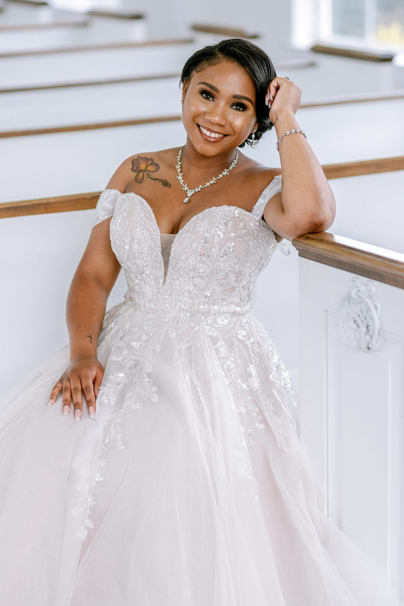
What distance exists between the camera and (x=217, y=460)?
58.5 inches

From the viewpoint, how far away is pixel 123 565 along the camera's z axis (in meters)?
1.38

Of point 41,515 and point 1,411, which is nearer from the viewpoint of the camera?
point 41,515

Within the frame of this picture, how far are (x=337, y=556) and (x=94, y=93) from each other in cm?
313

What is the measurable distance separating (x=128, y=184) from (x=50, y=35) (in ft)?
14.3

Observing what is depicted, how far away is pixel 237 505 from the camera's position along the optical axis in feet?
4.77

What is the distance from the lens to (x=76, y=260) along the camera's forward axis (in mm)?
2214

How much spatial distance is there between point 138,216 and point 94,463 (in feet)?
1.99

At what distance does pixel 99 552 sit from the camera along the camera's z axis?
140 cm

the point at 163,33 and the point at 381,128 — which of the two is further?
the point at 163,33

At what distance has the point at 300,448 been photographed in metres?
1.60

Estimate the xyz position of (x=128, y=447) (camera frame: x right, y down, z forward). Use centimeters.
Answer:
(-14, 27, 150)

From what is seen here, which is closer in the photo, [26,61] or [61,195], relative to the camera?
[61,195]

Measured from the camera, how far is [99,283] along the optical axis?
75.5 inches

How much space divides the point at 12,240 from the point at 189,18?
208 inches

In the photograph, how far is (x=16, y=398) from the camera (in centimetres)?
180

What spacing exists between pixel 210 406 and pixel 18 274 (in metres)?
0.82

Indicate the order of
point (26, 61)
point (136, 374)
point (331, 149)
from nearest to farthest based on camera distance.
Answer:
point (136, 374) < point (331, 149) < point (26, 61)

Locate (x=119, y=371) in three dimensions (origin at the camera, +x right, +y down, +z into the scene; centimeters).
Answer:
(-17, 14, 168)

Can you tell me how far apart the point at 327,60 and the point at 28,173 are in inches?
101

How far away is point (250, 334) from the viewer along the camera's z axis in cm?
176

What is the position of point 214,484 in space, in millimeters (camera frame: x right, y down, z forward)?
(24, 336, 1466)

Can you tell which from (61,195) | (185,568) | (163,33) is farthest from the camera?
(163,33)
